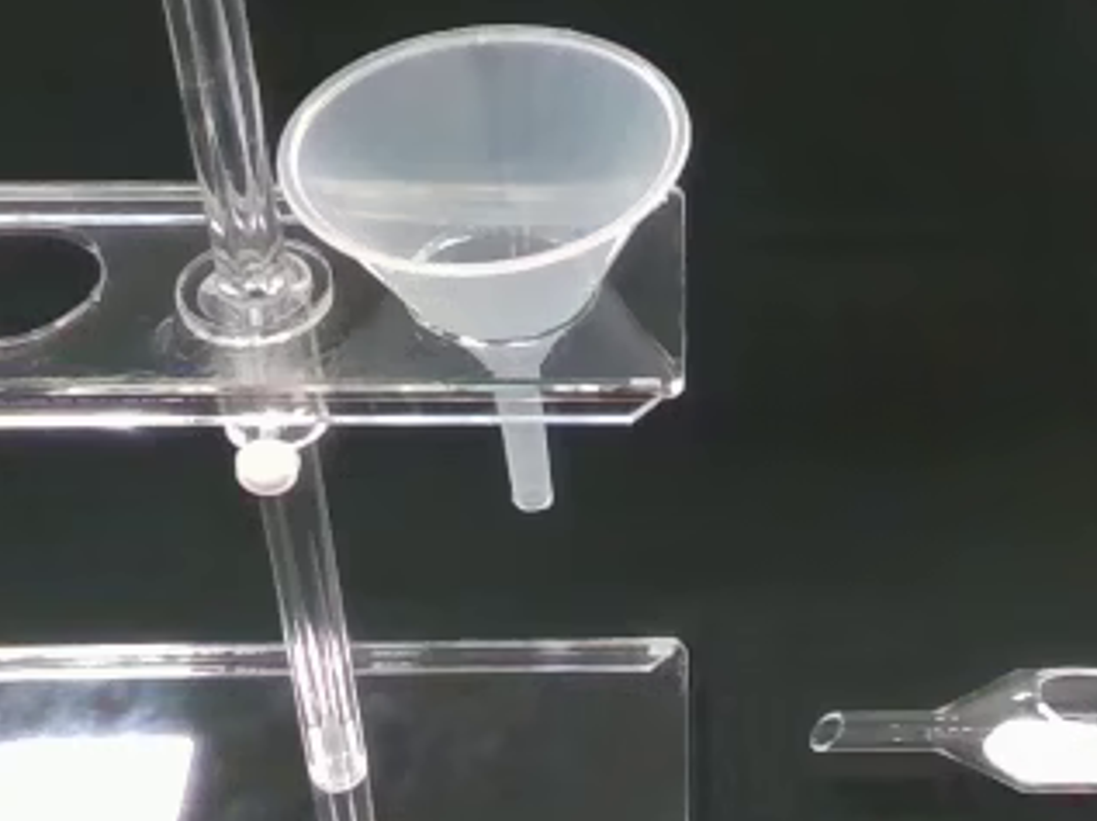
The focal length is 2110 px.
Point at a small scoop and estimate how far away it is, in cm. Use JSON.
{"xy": [1036, 732], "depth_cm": 60.8}
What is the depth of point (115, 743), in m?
0.610
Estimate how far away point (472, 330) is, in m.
0.459
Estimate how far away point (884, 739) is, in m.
0.613
